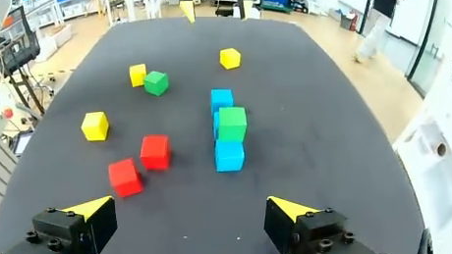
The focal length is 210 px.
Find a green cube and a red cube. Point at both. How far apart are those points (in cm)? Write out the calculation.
Green cube: pixel (232, 119), depth ≈ 23.3 cm
Red cube: pixel (155, 146), depth ≈ 24.5 cm
Gap in the image plane ≈ 9.5 cm
Depth gap = 24.5 − 23.3 = 1.2 cm
Total distance = √(gap in the image plane² + depth gap²) = √(9.5² + 1.2²) = 9.6 cm
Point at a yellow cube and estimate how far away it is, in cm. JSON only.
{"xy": [94, 127], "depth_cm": 26.9}
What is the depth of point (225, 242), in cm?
19.3
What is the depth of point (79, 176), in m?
0.25
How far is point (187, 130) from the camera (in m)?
0.30
